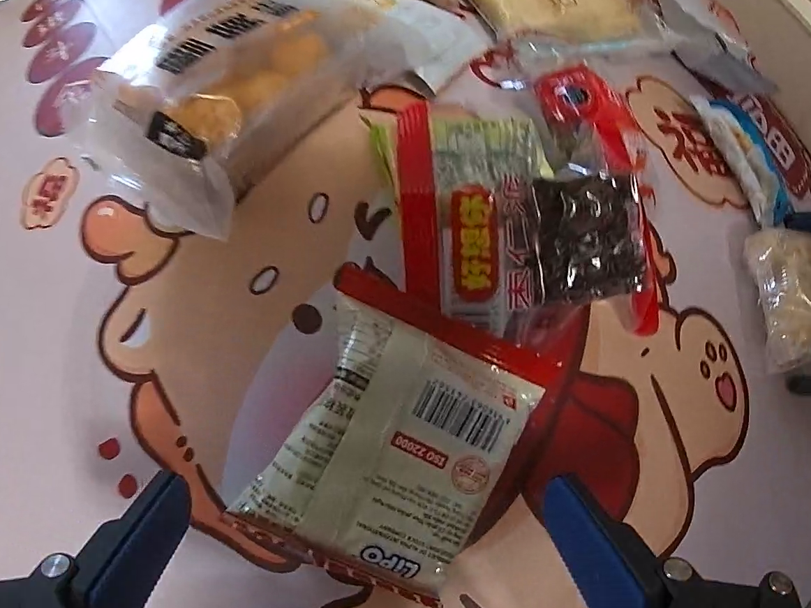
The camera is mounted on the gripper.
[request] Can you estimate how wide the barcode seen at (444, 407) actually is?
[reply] 1.2cm
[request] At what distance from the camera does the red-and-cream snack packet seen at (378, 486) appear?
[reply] 10.9cm
